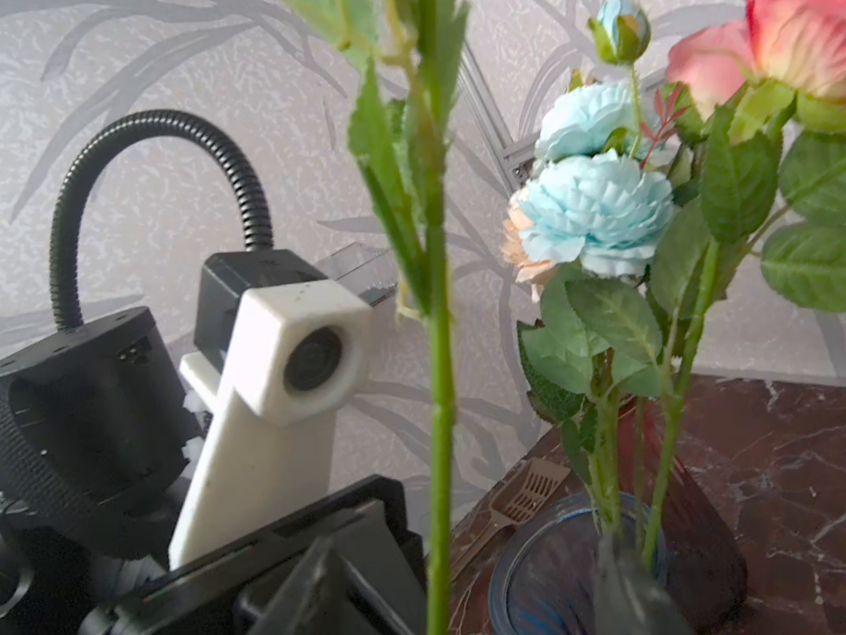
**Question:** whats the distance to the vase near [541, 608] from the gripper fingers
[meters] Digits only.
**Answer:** 0.253

